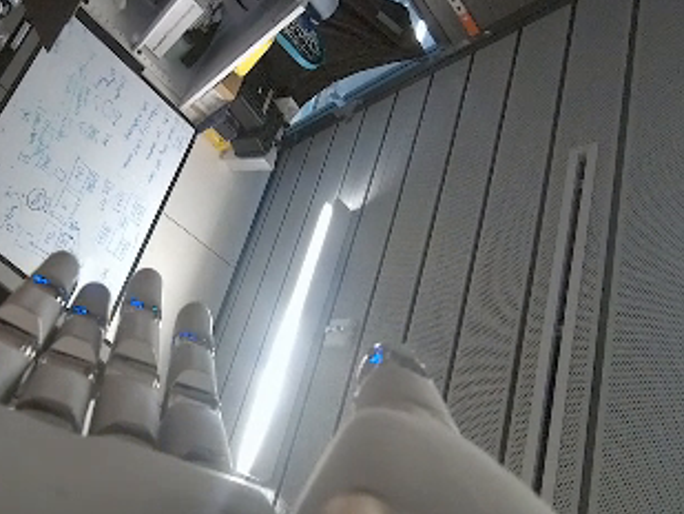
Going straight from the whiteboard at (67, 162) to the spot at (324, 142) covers 1.35 metres.
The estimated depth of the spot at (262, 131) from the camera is 2.44 metres.
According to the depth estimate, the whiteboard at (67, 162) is 1.80 metres from the camera.
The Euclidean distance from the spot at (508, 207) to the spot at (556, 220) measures 0.17 metres.
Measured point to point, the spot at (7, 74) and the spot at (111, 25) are 0.52 metres apart.
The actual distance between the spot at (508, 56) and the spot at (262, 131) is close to 1.04 metres.
